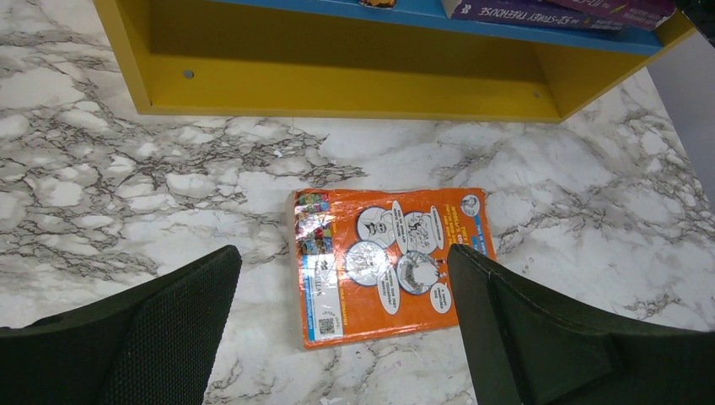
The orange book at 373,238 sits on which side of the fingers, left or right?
right
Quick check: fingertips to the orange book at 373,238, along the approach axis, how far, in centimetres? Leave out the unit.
10.5
